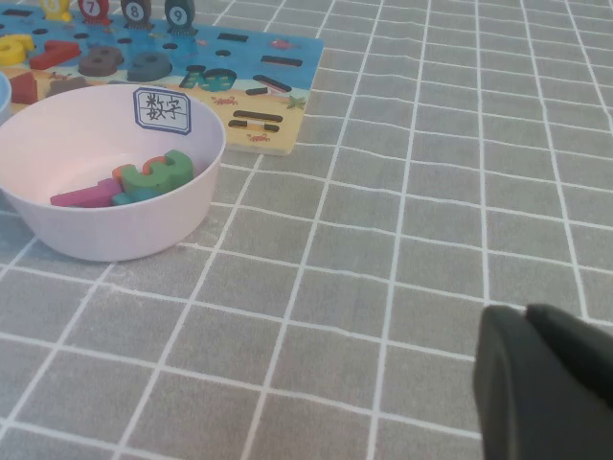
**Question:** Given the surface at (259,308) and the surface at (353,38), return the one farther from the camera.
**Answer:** the surface at (353,38)

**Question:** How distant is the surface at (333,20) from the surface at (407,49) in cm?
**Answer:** ~8.4 cm

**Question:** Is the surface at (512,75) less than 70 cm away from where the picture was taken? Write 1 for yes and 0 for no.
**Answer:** 1

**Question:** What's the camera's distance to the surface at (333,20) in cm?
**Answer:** ~55.0 cm

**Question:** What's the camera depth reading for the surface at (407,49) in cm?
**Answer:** ~51.1 cm

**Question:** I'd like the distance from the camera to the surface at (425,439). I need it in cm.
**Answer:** ~23.6 cm

